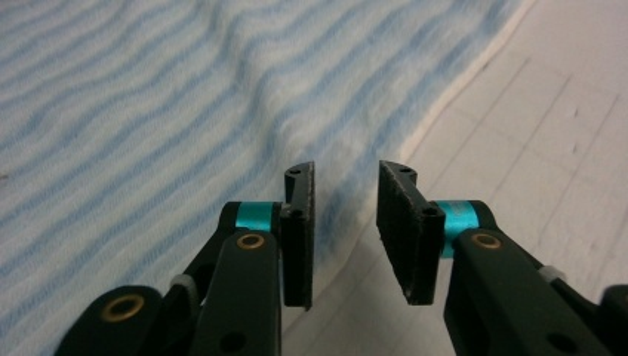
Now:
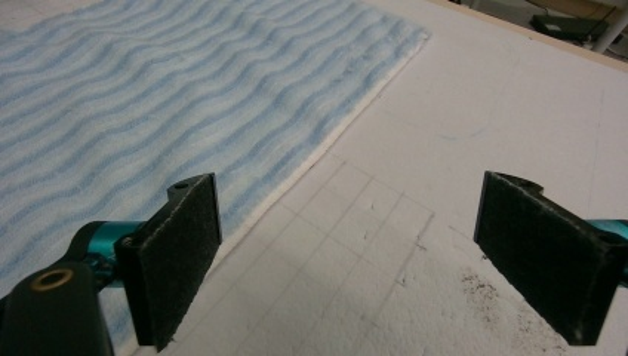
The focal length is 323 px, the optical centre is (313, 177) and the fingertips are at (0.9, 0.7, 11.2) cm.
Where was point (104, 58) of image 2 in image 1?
out of view
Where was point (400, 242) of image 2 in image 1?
[627, 157]
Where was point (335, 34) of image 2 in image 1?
out of view
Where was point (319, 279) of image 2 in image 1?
[526, 198]
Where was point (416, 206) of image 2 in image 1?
out of view
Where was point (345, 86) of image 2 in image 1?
out of view
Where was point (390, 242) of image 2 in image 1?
[612, 157]
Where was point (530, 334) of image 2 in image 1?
out of view
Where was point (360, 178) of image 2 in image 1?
[554, 78]
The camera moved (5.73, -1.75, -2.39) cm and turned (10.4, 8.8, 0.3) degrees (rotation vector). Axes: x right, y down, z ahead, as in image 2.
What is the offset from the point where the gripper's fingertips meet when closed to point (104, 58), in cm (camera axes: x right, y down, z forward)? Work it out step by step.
Same point in image 1: out of view, so can't triangulate
Depth ≈ 24.0 cm
Right of the camera ≈ -15.7 cm
Down from the camera ≈ -8.9 cm
From the fingertips = (right, down, depth) - fingertips = (-15.7, -8.9, 24.0) - (0.9, 0.7, 11.2) = (-16.6, -9.6, 12.8) cm
Is that point where the fingertips would close? no
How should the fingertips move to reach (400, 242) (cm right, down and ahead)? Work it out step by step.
Same point in image 1: (627, 157)
Lens distortion: small
Corrected for the turn = (627, 157) rotated by (-10.4, -8.8, -0.3) degrees = (544, 213)
Parallax in x = 544 - 400 = 144 px
Pixels from centre = 544 - 313 = 231 px
Depth = (focal length × move right - pixels from centre × move ahead) / parallax = (323 × 5.73 - 231 × (-2.39)) / 144 = (1850.79 - (-552.09)) / 144 = 2402.88 / 144 = 16.7 cm
Right of the camera = (x - centre x) × depth / focal length = (400 - 313) × 16.7 / 323 = 4.5 cm
Down from the camera = (y - centre y) × depth / focal length = (242 - 177) × 16.7 / 323 = 3.4 cm
From the fingertips = (right, down, depth) - fingertips = (4.5, 3.4, 16.7) - (0.9, 0.7, 11.2) = (3.6, 2.7, 5.5) cm
Is that point where the fingertips would close? no
